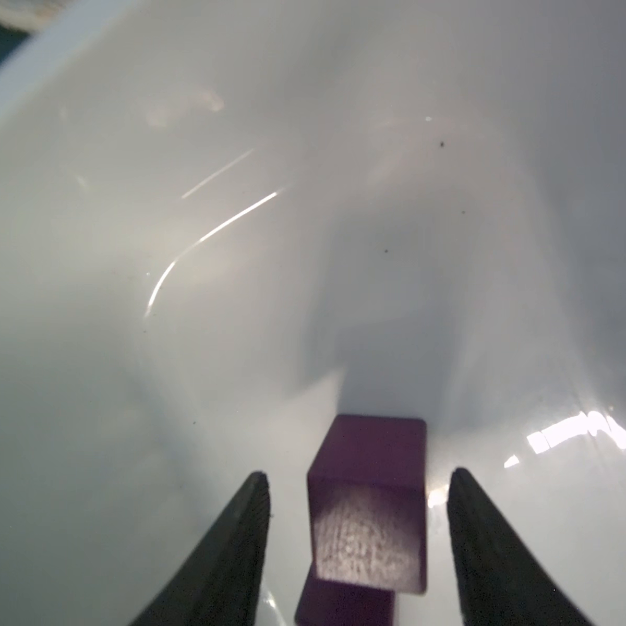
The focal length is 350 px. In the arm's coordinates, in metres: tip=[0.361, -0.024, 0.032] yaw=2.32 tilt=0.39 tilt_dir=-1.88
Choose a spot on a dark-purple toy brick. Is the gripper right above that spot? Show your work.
Dark-purple toy brick: at (364, 488)
Spot straight below the gripper: (353, 495)
Offset right in the picture ≈ 0.006 m
Offset up in the picture ≈ 0.012 m
Picture right, in the arm's axes = (cos(yaw), sin(yaw)) = (cos(2.32), sin(2.32)) = (-0.681, 0.732)
Picture up, in the arm's axes = (-sin(yaw), cos(yaw)) = (-0.732, -0.681)
Move = offset right × picture right + offset up × picture up = 0.006 × (-0.681, 0.732) + 0.012 × (-0.732, -0.681) = (-0.013, -0.004) m
New position = tip + move = (0.361, -0.024) + (-0.013, -0.004) = (0.348, -0.028) m
Length of the move = √((-0.013)² + (-0.004)²) = 0.014 m
Lined up (within 0.02 m)? 0.014 < 0.02, so yes
